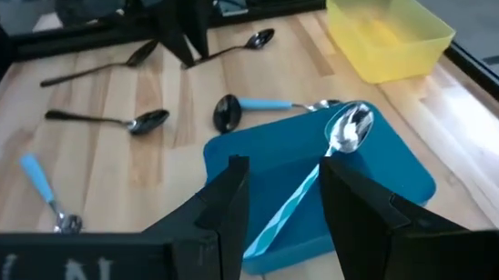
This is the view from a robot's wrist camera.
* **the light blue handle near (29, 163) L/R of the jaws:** left
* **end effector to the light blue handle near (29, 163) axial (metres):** 0.23
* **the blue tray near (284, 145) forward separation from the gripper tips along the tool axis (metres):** 0.20
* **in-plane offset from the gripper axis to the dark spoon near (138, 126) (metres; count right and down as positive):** [-0.18, 0.09]
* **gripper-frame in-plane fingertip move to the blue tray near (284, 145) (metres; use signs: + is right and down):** [0.01, 0.08]
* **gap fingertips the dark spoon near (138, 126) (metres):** 0.33
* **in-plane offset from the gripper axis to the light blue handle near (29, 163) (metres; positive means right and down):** [-0.30, 0.12]
